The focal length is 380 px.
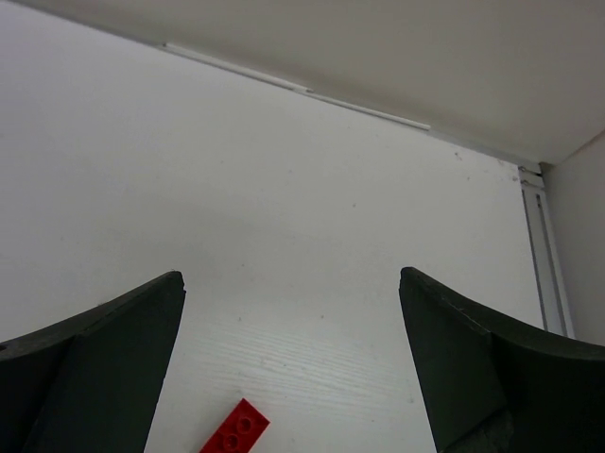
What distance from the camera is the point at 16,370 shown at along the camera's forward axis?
0.208 ft

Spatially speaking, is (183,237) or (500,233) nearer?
(183,237)

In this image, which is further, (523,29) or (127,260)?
(523,29)

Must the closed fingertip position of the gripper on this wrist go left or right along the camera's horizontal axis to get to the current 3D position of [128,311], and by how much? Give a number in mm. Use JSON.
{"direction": "left", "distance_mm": 44}

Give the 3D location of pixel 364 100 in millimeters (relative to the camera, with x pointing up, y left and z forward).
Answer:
(204, -95, 589)

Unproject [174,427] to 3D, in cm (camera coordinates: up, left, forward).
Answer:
(-17.1, 11.2, 31.9)

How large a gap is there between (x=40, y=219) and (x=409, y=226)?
16.49 inches

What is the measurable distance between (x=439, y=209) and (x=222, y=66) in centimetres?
37.4

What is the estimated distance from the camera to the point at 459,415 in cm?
9.2

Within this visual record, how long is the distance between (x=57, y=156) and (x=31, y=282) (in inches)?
5.85

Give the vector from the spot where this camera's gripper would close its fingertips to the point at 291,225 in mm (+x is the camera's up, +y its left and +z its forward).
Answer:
(24, 10, 293)

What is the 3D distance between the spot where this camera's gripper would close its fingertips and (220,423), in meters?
0.246

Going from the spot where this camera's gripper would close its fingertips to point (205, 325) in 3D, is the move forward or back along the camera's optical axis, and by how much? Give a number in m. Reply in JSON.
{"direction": "forward", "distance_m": 0.216}

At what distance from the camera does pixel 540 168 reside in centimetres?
62.4

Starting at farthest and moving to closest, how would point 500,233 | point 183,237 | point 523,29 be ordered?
point 500,233, point 523,29, point 183,237

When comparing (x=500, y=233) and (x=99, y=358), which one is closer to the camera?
(x=99, y=358)

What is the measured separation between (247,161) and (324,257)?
156mm

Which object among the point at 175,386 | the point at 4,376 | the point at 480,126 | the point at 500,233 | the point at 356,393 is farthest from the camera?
the point at 480,126

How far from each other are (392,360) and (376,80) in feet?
1.303

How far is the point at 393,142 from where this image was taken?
21.70 inches

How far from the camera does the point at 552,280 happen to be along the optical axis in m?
0.515

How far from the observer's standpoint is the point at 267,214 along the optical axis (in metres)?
0.441

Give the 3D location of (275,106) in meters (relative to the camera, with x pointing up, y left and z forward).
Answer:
(0.174, 0.041, 0.528)

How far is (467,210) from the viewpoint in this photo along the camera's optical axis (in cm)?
52.2

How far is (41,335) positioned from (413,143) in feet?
1.797

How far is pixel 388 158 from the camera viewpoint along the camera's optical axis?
53.3 centimetres

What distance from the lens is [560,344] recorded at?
72 millimetres
